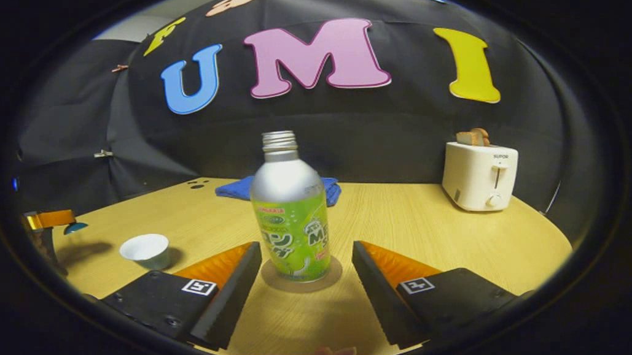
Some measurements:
Q1. Is the bottle thinner than 30 mm in width?
(A) Yes
(B) No
A1. (B)

Q2. Is the bottle down or up from the coaster at <273, 279> as it appears in the image?
(A) down
(B) up
A2. (B)

